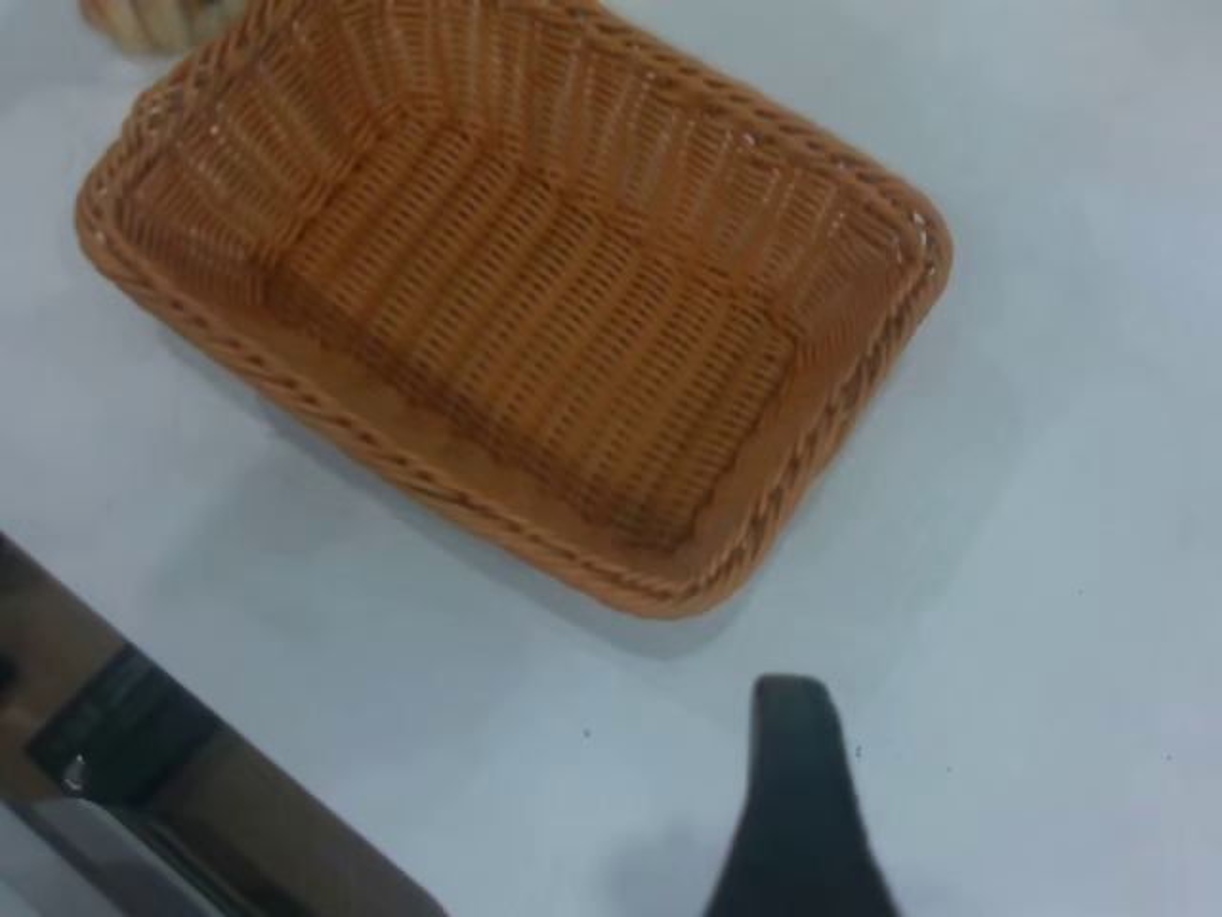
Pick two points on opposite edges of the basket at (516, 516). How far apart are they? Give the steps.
Actual size ≈ 29.1 cm
Edge pixels: (209, 45), (832, 453)
Size in the image = √((832 − 209)² + (453 − 45)²) = 745 px
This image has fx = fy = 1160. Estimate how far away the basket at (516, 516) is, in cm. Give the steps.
Depth = focal length × actual size / size in the image = 1160 × 29.1 / 745 = 45.3 cm
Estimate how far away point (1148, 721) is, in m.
0.477
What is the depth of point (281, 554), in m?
0.496
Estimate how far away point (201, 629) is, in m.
0.487
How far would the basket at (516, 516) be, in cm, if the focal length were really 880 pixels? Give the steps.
Depth = focal length × actual size / size in the image = 880 × 29.1 / 745 = 34.4 cm
